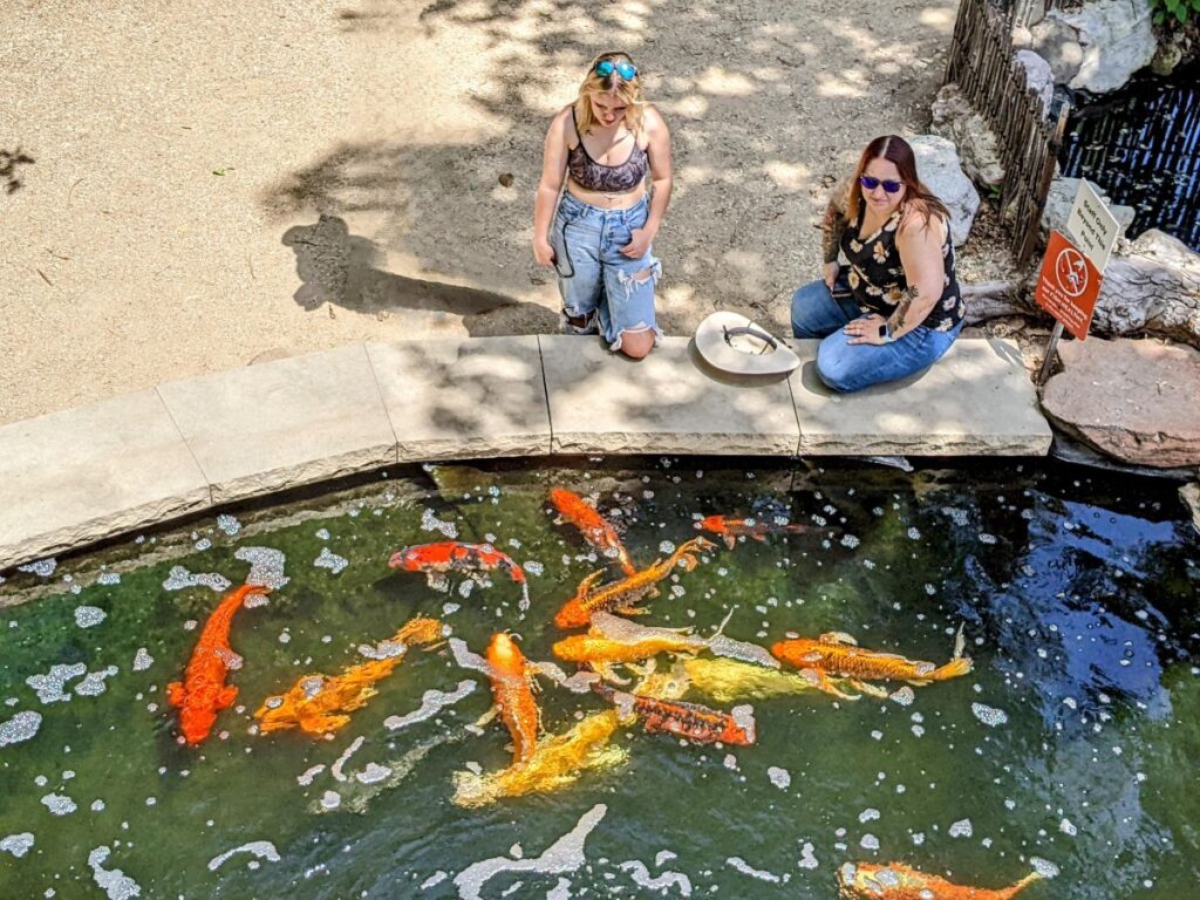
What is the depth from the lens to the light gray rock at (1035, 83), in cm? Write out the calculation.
Edges: (1020, 49), (1047, 113)
Real size across the line of sight ~ 37.9 cm
Apparent size = sqrt((1047 - 1020)**2 + (113 - 49)**2) = 69 px
Focal length ~ 1200 px
Distance = focal length * real size / apparent size = 1200 * 37.9 / 69 = 659.1 cm
